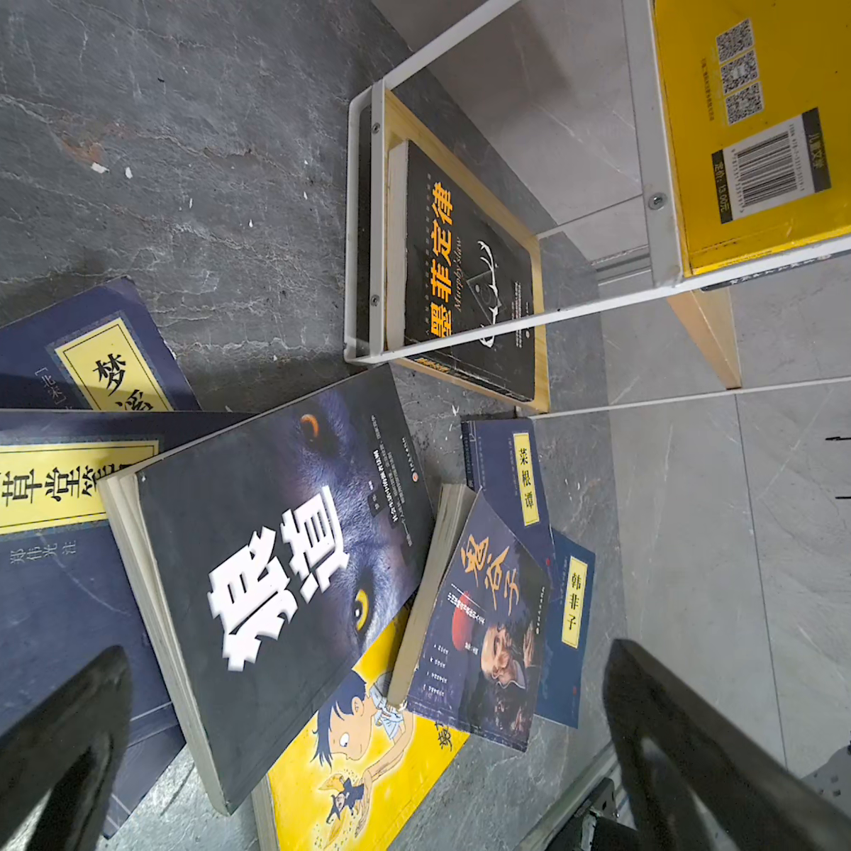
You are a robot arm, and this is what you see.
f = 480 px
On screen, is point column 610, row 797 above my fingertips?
no
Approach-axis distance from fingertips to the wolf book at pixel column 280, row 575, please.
0.115 m
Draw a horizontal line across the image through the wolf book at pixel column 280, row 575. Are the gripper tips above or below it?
below
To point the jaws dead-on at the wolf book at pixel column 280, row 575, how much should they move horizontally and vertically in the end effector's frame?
0.043 m left / 0.089 m down
